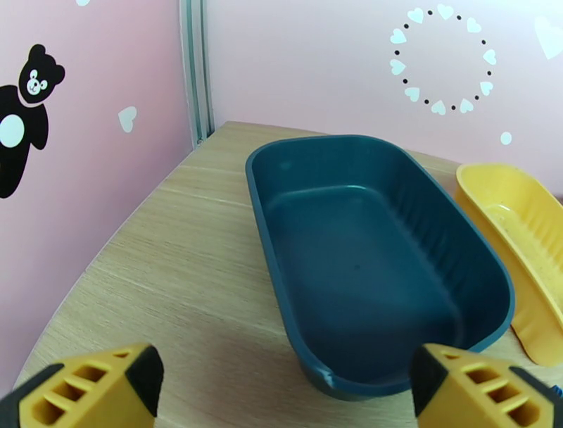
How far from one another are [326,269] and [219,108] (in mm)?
356

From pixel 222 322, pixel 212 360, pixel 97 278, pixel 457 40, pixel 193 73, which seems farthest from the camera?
pixel 193 73

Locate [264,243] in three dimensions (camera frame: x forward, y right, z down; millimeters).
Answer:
(184, -12, 14)

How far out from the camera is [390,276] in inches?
9.51

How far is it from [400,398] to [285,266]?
0.14m

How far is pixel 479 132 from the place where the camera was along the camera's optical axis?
0.36m

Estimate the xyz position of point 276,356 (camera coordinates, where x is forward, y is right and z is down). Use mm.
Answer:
(192, -5, 95)

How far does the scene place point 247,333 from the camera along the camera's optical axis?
0.675 ft

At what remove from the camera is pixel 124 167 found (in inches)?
13.44

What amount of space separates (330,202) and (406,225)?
0.09 metres

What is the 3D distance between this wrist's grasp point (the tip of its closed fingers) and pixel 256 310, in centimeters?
13.5

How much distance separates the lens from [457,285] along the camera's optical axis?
8.34 inches

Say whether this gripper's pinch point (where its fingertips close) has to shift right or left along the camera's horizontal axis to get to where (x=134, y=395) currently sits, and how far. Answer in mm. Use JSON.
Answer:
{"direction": "left", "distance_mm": 47}

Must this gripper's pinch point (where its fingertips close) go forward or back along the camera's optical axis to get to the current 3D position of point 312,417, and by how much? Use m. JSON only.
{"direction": "forward", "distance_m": 0.067}

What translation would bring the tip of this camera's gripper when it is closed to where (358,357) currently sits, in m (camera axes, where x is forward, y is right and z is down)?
(0.098, 0.051, 0.049)

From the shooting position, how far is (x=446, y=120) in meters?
0.37

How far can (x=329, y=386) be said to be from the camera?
11.9 cm

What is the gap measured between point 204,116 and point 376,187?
0.31 meters

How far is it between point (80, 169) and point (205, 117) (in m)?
0.25

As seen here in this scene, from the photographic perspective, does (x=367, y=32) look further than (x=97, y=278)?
Yes

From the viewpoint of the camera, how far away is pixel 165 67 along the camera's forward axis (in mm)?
363

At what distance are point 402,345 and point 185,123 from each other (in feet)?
1.45

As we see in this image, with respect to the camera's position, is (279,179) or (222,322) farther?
(279,179)

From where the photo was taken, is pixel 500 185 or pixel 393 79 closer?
pixel 500 185

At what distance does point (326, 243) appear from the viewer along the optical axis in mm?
271

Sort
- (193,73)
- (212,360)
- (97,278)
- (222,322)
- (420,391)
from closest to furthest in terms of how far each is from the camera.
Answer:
(420,391), (212,360), (222,322), (97,278), (193,73)

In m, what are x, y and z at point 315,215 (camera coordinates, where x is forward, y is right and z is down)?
(0.300, 0.032, -0.006)
